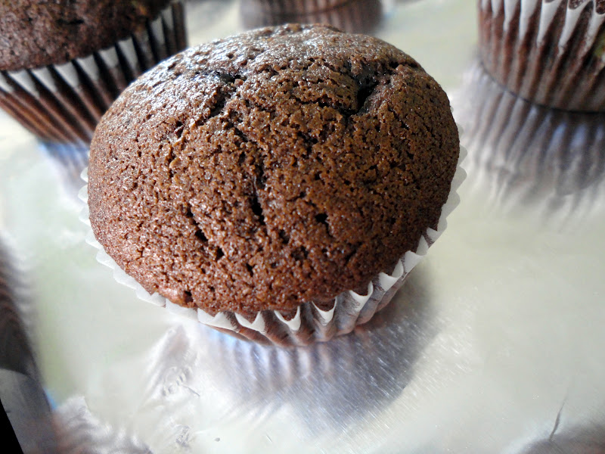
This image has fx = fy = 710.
Operator: distance from camera to the white paper cupcake liner at (x=309, y=311), in inches?
Robot: roughly 5.1 inches
